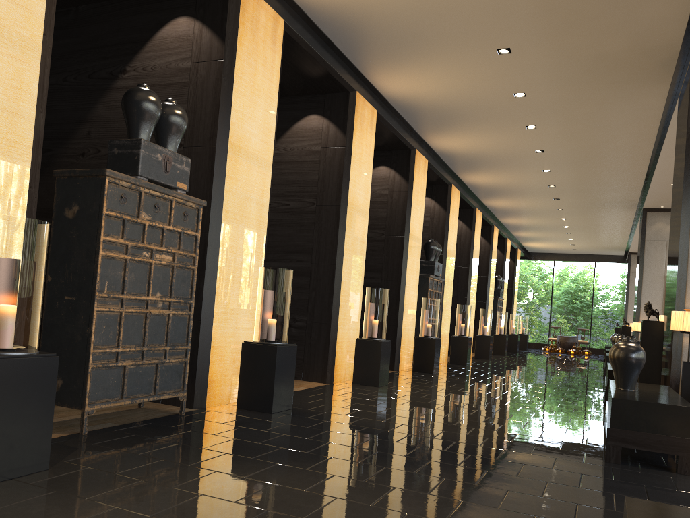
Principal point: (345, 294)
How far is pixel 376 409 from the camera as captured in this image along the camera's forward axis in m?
6.46

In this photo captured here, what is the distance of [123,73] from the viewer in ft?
20.4

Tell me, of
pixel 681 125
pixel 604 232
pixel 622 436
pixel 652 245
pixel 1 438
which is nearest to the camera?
pixel 1 438

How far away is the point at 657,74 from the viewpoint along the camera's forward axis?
7685 millimetres

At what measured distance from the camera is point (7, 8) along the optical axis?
3621 mm

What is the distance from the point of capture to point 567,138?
34.7 feet

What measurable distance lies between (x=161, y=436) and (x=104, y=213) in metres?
1.68

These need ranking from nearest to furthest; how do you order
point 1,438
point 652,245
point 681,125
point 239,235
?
point 1,438
point 239,235
point 681,125
point 652,245

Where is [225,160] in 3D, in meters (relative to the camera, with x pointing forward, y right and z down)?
(5.76, -1.16, -1.29)

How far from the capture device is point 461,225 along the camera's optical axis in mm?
16607

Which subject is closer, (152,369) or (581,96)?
(152,369)

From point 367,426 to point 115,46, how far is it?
15.4 feet

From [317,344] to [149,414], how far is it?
3464 mm

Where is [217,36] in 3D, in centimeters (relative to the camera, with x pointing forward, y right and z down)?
(576, -123, -248)

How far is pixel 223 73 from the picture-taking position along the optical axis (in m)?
5.72

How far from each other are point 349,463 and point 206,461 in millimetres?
952

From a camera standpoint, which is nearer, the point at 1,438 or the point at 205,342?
the point at 1,438

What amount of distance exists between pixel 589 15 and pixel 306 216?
4.30 m

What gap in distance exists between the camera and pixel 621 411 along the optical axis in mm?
4724

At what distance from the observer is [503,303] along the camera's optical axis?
21476mm

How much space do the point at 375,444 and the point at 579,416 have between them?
11.6ft

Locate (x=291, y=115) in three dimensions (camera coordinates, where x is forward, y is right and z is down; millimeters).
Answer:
(8792, -790, -2631)

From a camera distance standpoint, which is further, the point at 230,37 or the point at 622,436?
the point at 230,37
